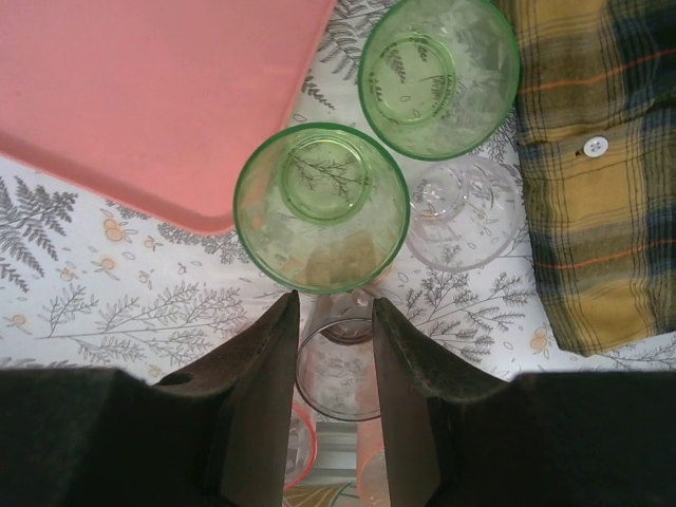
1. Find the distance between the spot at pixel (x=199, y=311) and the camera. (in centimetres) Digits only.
31.4
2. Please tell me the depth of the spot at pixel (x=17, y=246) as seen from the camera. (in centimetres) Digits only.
29.3
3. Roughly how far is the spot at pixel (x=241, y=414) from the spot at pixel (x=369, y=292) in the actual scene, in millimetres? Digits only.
245
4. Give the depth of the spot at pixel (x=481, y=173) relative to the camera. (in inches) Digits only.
11.0
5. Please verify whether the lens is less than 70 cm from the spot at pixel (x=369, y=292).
yes
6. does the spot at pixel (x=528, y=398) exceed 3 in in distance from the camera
no
